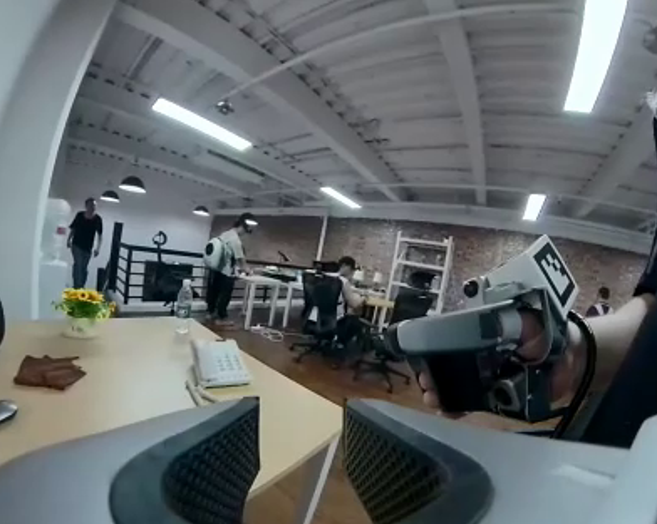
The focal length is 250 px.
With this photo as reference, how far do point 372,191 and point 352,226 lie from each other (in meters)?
0.861

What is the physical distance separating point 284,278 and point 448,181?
328.5 cm

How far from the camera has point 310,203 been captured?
545.4cm

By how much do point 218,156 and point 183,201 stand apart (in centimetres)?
158.7

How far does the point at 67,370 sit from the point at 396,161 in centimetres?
443.1

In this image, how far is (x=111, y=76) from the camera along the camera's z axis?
6.512ft

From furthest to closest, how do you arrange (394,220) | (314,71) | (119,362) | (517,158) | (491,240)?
(394,220) > (491,240) > (517,158) > (314,71) > (119,362)

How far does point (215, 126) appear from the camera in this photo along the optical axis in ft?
7.752

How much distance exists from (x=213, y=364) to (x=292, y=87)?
2628 mm

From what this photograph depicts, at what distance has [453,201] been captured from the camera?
4839 millimetres

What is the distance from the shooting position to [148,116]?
2.642m

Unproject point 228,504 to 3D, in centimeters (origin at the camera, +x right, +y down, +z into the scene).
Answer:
(-3.4, 8.9, 6.4)

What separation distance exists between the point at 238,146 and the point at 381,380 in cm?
323.7

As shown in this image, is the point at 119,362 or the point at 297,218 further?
the point at 297,218

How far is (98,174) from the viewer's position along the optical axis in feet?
13.400

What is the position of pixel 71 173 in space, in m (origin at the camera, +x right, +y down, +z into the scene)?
(-5.326, -2.036, 3.636)

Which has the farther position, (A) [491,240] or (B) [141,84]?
(A) [491,240]

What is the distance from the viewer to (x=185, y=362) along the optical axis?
0.702 metres

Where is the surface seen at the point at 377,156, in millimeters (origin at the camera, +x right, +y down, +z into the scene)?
(805, -1682, 3919)

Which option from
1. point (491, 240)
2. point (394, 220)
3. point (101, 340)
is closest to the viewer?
point (101, 340)

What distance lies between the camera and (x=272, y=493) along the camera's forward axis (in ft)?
3.043

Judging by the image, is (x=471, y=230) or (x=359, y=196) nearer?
(x=471, y=230)

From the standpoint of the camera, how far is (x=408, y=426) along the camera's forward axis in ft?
0.216
